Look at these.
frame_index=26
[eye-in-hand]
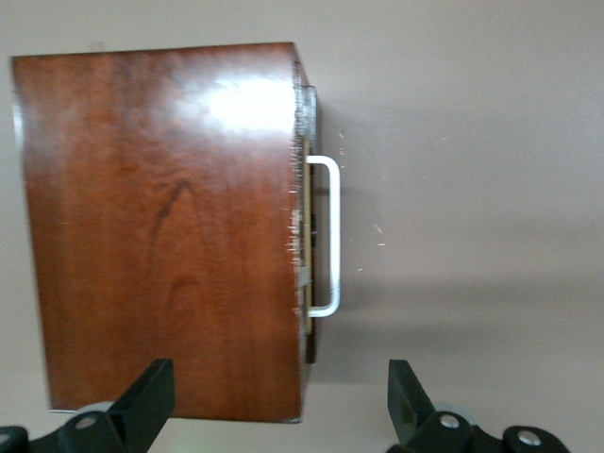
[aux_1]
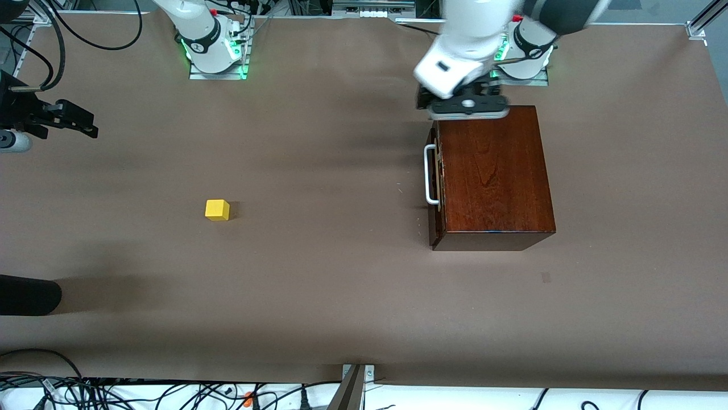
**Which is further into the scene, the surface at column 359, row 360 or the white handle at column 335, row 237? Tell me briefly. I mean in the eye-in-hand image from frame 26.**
The surface at column 359, row 360, I'd say.

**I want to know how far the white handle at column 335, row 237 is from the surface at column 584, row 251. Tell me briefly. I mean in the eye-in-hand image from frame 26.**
Looks like 37 centimeters.

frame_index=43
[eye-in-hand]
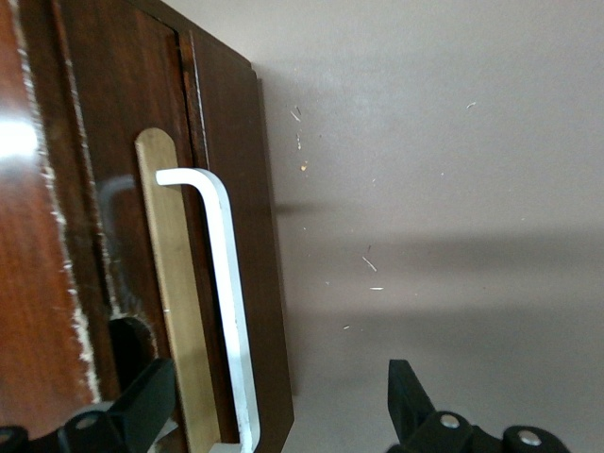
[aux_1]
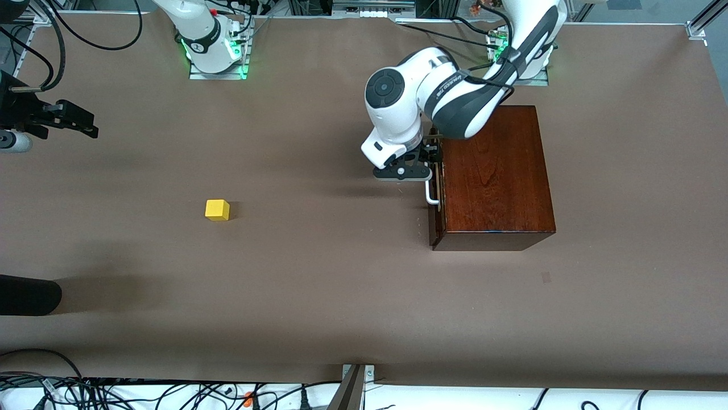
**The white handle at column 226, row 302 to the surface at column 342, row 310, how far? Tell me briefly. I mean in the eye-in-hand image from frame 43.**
Estimated: 17 centimeters.

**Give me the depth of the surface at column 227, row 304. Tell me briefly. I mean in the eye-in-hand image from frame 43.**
The camera is 18 centimeters from the surface at column 227, row 304.

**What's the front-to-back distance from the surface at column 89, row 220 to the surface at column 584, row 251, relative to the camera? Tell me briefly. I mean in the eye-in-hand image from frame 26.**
I'd say 16 centimeters.

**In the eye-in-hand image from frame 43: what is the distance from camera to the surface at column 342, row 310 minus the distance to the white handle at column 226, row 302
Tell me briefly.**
Roughly 15 centimeters farther from the camera.

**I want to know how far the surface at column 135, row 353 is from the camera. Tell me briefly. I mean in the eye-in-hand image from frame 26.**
Approximately 35 centimeters.

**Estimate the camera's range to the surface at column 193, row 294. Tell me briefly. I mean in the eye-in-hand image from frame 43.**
Depth: 20 centimeters.

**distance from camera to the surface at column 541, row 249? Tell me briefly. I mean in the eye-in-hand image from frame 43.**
About 28 centimeters.

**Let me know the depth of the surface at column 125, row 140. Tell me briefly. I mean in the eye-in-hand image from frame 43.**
Close to 16 centimeters.

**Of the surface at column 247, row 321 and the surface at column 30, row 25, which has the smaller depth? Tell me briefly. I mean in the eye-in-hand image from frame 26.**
It looks like the surface at column 247, row 321 is nearer.

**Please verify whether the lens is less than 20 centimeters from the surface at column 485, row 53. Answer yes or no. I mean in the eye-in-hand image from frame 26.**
No.

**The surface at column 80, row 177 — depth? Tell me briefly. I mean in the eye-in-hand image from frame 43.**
14 centimeters, roughly.

